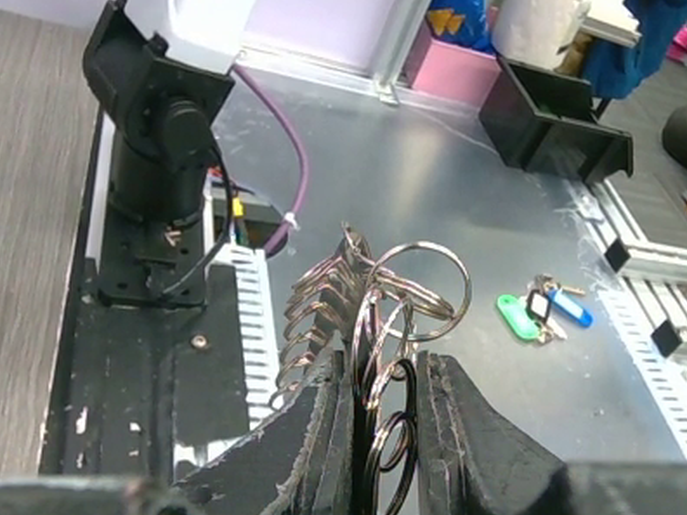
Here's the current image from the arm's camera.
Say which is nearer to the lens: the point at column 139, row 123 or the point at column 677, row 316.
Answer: Of the point at column 139, row 123 and the point at column 677, row 316, the one in front from the camera's view is the point at column 139, row 123.
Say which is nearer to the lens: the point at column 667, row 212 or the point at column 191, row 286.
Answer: Of the point at column 667, row 212 and the point at column 191, row 286, the one in front from the camera's view is the point at column 191, row 286.
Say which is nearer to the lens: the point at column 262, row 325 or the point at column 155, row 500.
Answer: Of the point at column 262, row 325 and the point at column 155, row 500, the one in front from the camera's view is the point at column 155, row 500.
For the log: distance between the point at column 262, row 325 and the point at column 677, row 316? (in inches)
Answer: distance from the point at column 262, row 325 to the point at column 677, row 316 is roughly 17.5 in
